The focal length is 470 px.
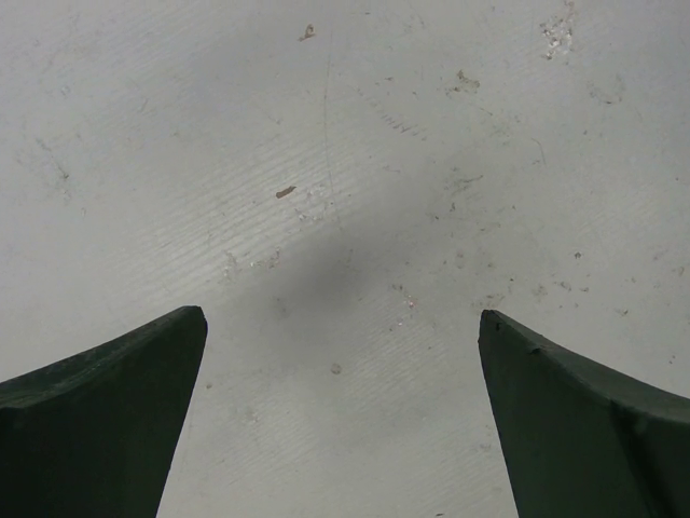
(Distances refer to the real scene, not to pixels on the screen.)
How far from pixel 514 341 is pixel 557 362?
0.019 meters

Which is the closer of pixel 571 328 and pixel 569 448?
pixel 569 448

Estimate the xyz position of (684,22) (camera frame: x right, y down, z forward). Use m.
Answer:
(0.212, -0.148, 0.285)

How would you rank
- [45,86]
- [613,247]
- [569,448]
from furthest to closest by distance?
[613,247], [45,86], [569,448]

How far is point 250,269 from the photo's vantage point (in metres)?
0.277

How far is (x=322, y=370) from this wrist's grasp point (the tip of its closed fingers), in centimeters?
14.3

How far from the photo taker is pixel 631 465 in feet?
0.212

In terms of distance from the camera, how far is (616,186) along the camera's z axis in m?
0.288

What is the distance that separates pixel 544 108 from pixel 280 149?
0.163m

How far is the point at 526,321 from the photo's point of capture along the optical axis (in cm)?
28.9

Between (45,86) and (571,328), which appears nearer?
(45,86)

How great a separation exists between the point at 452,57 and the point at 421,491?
10.55 inches

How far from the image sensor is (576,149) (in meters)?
0.285

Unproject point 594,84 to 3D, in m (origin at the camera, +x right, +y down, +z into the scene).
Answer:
(0.154, -0.108, 0.284)

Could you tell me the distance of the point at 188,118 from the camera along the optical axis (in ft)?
0.885

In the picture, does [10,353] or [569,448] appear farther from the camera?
[10,353]

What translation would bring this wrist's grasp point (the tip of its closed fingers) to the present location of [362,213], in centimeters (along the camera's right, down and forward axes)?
(1.2, -4.6, 13.0)

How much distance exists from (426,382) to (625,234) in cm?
15.7

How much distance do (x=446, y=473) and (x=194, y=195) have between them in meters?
0.230

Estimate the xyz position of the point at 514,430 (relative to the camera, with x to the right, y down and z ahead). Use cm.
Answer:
(4.3, 4.3, 11.5)

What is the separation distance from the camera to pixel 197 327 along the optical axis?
14.6cm

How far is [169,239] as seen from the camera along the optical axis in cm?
27.3

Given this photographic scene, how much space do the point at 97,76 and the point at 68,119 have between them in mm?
29

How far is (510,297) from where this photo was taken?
0.288 metres

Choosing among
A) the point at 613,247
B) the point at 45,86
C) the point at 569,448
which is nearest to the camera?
the point at 569,448

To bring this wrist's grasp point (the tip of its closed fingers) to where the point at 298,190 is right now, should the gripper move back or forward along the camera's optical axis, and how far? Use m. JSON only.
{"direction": "forward", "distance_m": 0.127}

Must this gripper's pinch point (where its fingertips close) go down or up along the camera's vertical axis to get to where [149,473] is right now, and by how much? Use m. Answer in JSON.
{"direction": "down", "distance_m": 0.033}
